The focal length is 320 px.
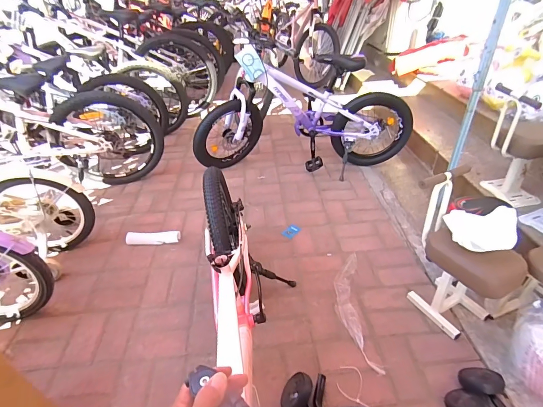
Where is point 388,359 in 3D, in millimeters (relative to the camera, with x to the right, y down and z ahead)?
(365, 485, 1011)

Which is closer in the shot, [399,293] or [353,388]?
[353,388]

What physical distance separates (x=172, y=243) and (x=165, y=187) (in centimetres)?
48.8

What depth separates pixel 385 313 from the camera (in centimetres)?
115.5

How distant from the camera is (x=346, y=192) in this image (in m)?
1.752

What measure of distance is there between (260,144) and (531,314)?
166.1cm

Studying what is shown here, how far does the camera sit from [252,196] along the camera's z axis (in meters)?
1.739

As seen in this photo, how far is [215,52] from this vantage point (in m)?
2.566

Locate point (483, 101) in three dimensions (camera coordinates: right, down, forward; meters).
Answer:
(1.165, -0.559, 1.785)

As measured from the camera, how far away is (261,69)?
5.035 feet

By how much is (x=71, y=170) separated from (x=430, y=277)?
5.912ft

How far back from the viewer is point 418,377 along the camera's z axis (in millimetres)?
979

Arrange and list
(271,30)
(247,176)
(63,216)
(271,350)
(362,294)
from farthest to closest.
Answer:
(271,30) → (247,176) → (63,216) → (362,294) → (271,350)

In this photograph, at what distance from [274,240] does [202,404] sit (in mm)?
1128

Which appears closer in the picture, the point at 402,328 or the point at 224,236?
the point at 224,236

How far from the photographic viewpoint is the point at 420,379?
97.4 centimetres

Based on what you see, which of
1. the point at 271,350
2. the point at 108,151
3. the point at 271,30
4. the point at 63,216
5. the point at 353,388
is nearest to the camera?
the point at 353,388

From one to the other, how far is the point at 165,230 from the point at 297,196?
0.690m

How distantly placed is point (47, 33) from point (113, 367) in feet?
6.512

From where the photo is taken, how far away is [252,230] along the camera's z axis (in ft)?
4.969

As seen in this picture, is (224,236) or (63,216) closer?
(224,236)

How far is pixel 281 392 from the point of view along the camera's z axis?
3.089ft

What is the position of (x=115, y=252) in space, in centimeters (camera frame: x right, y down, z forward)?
(-68.6, 21.6, 143.1)
